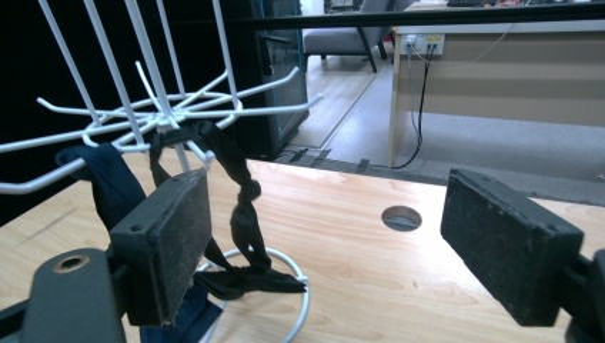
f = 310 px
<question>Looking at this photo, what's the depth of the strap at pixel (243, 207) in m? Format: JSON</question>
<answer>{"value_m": 0.19}</answer>
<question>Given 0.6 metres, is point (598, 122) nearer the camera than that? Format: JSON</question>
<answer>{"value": false}</answer>
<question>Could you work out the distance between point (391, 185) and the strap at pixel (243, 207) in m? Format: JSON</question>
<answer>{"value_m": 0.32}</answer>
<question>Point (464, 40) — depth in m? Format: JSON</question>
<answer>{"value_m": 1.22}</answer>
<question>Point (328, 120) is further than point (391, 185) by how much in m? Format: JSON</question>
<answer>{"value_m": 1.79}</answer>
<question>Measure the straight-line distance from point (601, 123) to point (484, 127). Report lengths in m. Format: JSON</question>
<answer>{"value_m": 0.74}</answer>
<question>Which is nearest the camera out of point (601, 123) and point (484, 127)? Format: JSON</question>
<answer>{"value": "point (601, 123)"}</answer>
